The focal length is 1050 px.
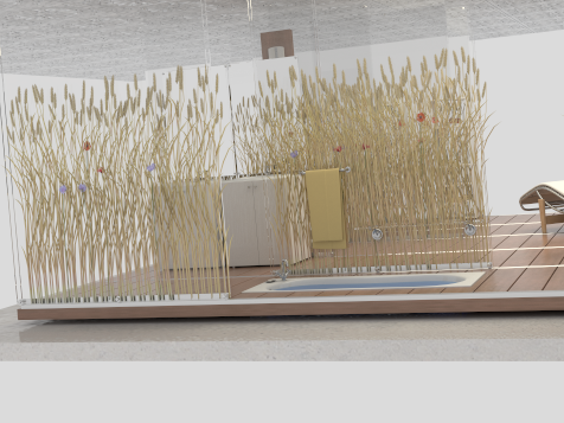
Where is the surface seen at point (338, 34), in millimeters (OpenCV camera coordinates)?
(452, -1424, 8486)

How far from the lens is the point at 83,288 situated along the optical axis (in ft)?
26.3

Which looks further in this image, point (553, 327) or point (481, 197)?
point (481, 197)

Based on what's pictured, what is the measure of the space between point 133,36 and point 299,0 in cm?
157

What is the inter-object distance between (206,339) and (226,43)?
3966 millimetres

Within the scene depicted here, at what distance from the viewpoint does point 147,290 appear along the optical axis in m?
7.85

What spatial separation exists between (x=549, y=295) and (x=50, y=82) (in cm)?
395

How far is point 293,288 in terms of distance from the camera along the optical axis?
8330 millimetres

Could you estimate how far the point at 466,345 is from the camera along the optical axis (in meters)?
6.43

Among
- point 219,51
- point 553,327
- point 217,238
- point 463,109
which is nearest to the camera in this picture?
point 553,327

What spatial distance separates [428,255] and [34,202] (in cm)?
312

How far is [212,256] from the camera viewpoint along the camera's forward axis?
7.65 m

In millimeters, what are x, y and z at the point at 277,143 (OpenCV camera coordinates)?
(-36, -561, 8732)

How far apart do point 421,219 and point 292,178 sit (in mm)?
1109

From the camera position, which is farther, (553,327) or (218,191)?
(218,191)

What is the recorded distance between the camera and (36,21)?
7.97 metres

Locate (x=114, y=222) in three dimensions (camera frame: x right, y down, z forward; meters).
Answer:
(-1.27, 0.08, 7.89)

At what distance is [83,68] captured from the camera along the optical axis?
787 centimetres

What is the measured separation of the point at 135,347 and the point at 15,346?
0.97m

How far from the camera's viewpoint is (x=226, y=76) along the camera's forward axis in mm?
10144

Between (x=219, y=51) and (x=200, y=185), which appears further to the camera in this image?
(x=219, y=51)

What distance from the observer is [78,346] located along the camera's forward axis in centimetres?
730

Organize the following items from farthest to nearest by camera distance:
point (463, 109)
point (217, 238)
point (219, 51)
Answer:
point (219, 51) > point (463, 109) > point (217, 238)
